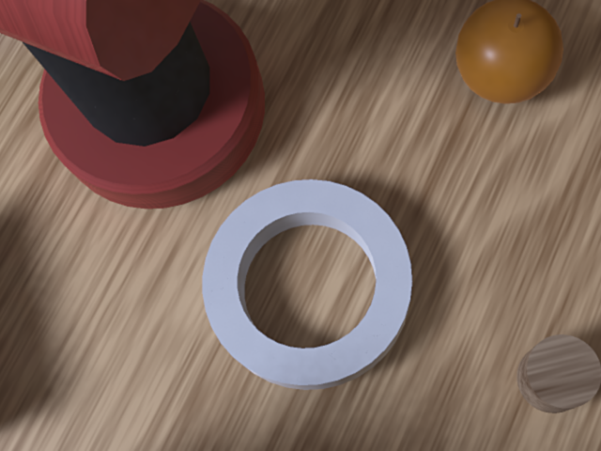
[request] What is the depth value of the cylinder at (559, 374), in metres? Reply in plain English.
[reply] 0.405 m or so.
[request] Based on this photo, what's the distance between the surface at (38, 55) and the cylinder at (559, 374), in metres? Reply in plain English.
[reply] Roughly 0.296 m in a straight line.
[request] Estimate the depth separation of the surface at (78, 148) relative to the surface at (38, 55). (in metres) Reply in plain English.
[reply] That's about 0.084 m.
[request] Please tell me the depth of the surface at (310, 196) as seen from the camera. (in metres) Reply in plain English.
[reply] 0.456 m from the camera.
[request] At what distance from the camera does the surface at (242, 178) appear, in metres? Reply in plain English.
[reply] Its depth is about 0.489 m.
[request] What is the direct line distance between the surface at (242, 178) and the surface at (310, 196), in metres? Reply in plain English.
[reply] Estimated: 0.054 m.
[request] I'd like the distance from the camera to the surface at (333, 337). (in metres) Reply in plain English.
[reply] The surface at (333, 337) sits about 0.455 m away.
